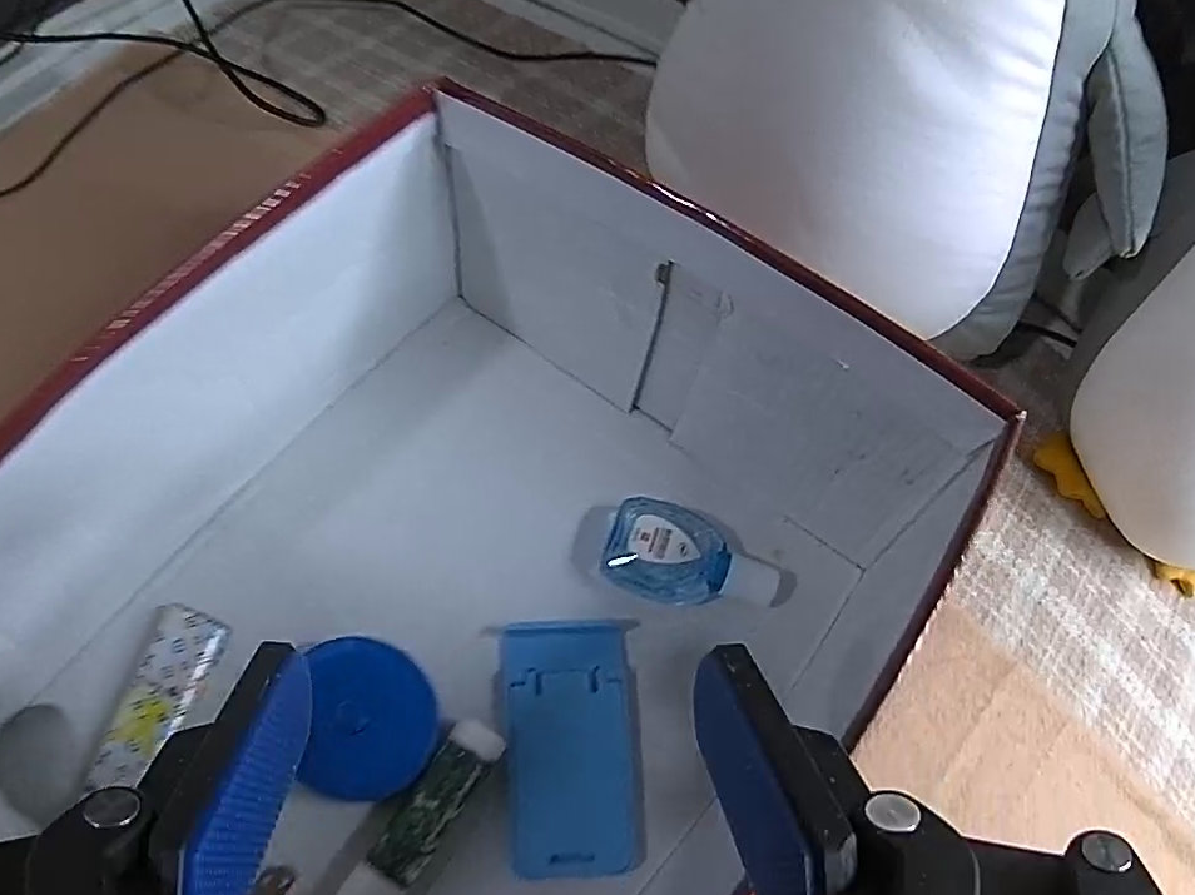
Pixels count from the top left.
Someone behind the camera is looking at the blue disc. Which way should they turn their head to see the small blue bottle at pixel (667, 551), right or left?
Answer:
Right.
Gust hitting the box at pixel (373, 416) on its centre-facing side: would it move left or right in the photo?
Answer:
Left.
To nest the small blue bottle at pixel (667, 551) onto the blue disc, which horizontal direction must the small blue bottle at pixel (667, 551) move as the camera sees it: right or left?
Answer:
Left.
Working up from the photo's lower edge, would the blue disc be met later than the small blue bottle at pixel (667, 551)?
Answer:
No.
